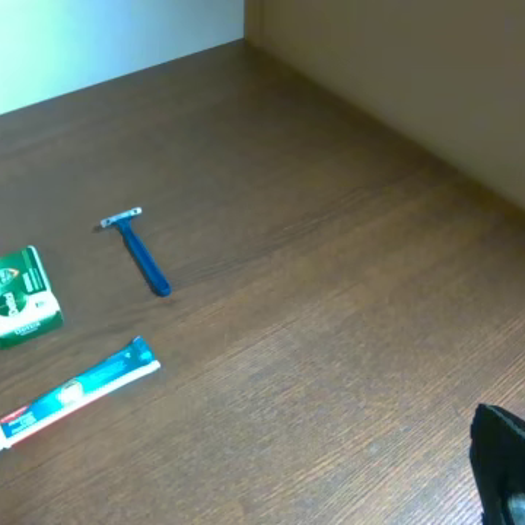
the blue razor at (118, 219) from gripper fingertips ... 43 centimeters.
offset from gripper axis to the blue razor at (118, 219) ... Left by 11 centimeters, down by 10 centimeters.
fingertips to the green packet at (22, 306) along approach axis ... 28 centimeters.
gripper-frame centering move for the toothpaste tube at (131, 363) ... Left by 7 centimeters, down by 16 centimeters.
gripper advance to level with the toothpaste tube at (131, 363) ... 24 centimeters.
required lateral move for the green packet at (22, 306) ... Left.
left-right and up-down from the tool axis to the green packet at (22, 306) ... Left by 17 centimeters, down by 13 centimeters.
